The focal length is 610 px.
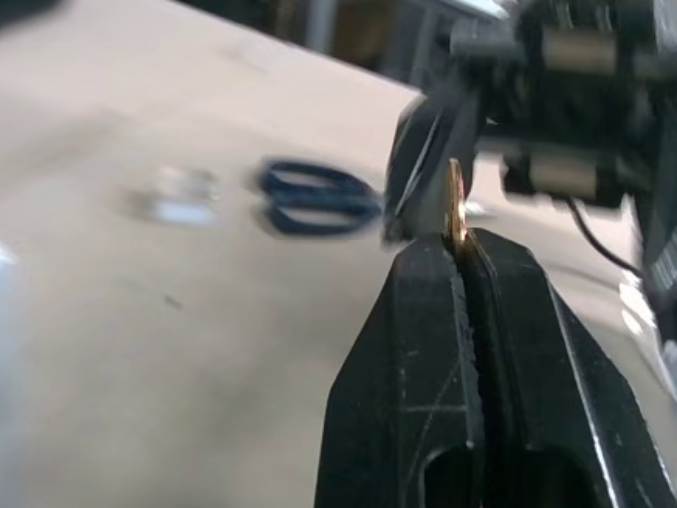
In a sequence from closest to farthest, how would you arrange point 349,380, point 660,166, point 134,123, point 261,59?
point 349,380 < point 660,166 < point 134,123 < point 261,59

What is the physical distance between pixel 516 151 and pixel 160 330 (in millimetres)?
189

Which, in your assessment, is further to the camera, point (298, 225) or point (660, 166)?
point (298, 225)

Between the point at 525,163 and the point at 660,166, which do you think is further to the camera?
the point at 525,163

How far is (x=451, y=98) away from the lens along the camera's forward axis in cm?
16.0

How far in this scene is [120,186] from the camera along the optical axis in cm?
37.2

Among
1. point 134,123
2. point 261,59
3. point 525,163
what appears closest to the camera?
point 525,163

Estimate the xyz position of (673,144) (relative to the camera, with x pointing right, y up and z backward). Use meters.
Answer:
(0.079, 0.026, -0.138)

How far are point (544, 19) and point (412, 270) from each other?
0.340ft

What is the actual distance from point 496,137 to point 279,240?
0.715 ft

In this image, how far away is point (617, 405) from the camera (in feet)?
0.203

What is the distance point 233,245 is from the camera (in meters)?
0.351

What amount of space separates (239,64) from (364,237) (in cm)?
27.8

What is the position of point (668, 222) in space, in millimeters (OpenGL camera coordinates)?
(68, 6, -121)

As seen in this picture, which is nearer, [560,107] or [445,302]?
[445,302]

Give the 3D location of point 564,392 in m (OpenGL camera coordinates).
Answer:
(0.023, -0.014, -0.061)

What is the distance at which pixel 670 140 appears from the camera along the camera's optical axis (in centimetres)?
14.0

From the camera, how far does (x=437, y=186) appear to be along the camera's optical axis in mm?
148

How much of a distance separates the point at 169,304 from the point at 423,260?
0.241 m

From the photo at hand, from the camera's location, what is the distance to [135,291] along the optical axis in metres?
0.304

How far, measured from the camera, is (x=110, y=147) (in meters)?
0.403

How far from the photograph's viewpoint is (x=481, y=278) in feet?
0.257
